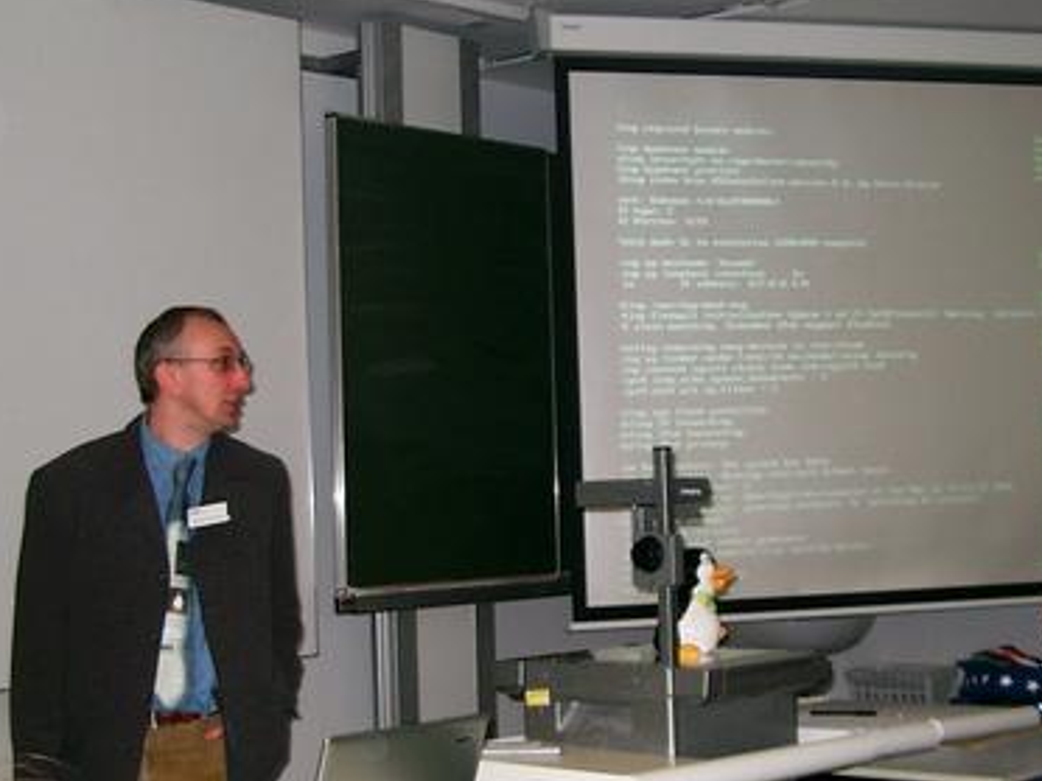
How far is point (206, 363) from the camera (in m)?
3.549
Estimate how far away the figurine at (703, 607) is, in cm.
368.0
